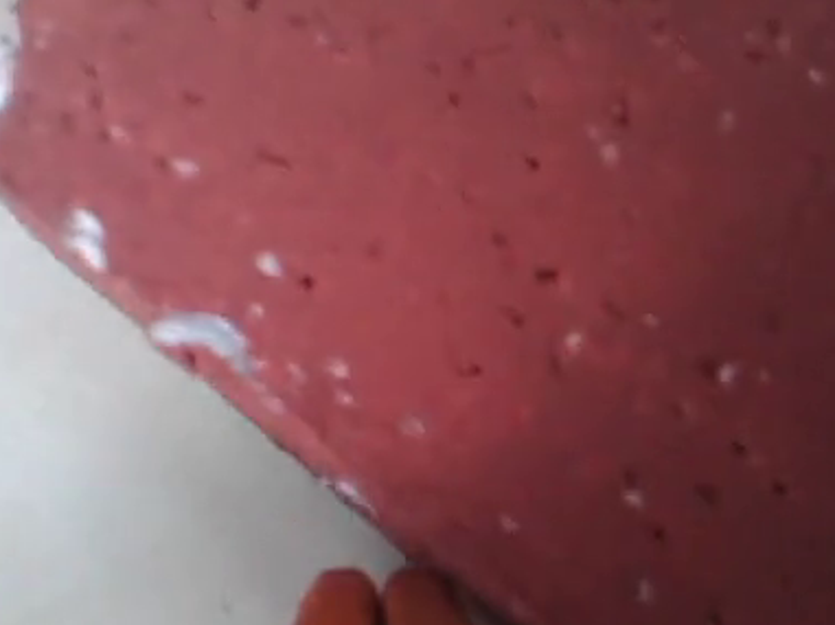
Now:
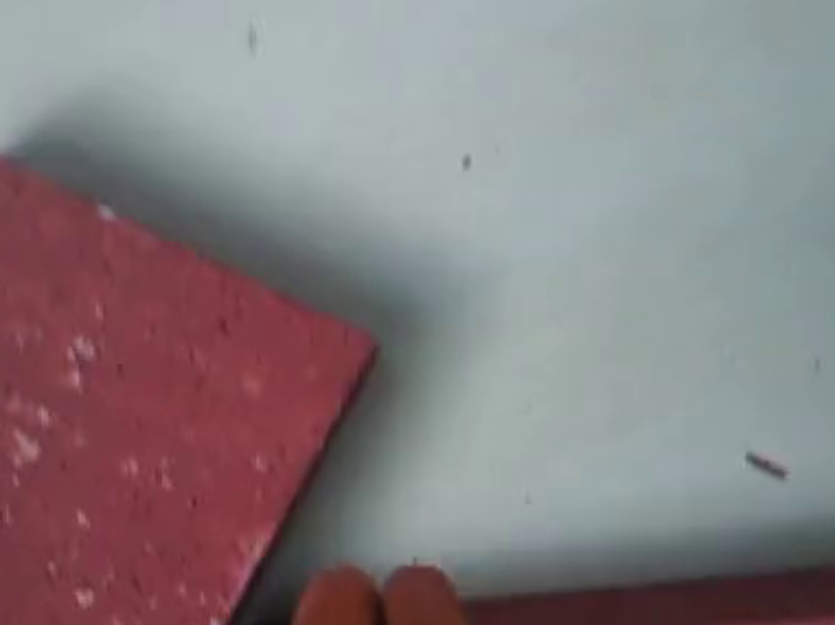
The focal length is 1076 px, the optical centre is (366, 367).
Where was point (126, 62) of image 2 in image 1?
out of view
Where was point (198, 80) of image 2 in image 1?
out of view
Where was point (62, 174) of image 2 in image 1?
out of view
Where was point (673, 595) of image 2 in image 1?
out of view
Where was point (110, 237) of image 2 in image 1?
out of view
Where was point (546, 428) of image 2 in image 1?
out of view
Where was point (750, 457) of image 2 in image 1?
out of view
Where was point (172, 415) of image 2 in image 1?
out of view
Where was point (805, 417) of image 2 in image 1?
out of view
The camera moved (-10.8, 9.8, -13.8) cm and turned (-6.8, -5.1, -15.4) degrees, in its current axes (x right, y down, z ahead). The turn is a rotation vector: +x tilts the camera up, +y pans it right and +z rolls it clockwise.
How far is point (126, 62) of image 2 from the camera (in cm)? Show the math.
Same point in image 1: out of view, so can't triangulate
Estimated depth ≈ 28.6 cm
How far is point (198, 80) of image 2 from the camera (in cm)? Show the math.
Same point in image 1: out of view, so can't triangulate
Estimated depth ≈ 28.5 cm
